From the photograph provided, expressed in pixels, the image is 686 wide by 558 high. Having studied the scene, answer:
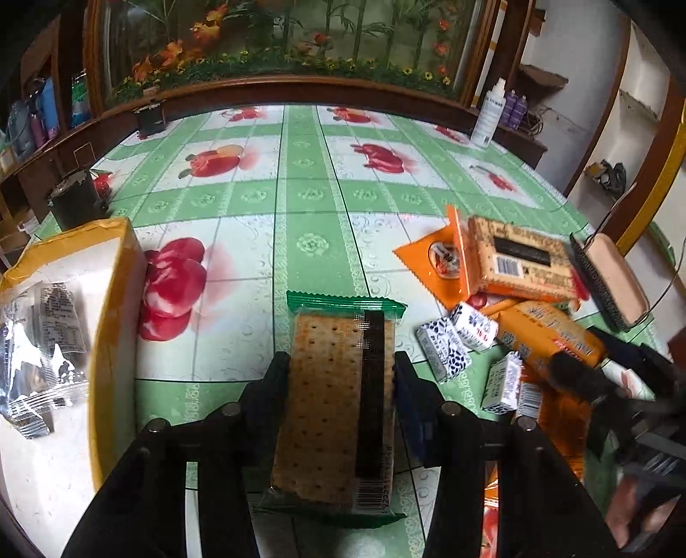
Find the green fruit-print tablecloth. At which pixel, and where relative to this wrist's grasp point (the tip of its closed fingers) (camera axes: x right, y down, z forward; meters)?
(300, 193), offset (-0.037, -0.122, 0.099)

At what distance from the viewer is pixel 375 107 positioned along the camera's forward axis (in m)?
0.983

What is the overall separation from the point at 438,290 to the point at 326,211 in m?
0.112

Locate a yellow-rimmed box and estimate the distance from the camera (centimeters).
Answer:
[115,301], 9.8 centimeters

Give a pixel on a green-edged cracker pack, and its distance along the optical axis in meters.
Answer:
(338,404), 0.101 meters

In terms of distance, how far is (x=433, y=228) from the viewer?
0.225 meters

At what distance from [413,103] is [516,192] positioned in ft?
3.165

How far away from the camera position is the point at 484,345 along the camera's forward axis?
143mm

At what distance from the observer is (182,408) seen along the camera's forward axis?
4.26 inches

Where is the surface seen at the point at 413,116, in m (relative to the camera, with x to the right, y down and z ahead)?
(0.346, -0.828, 1.039)

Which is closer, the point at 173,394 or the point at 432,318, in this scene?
the point at 173,394

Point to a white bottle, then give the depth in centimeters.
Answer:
(488,116), 40.1 centimeters

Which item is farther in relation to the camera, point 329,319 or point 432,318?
point 432,318

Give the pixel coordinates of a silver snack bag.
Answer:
[38, 356]

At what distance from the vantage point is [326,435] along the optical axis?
0.305 ft

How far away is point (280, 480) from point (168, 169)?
327 millimetres

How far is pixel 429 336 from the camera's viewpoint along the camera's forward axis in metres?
0.138

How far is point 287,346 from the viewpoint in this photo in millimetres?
140

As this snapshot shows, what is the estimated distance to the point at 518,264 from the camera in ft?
0.510

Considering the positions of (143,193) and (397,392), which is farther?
(143,193)

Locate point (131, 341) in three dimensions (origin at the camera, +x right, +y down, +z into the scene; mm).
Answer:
(-119, 30, 112)

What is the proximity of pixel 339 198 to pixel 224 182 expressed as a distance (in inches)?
4.66
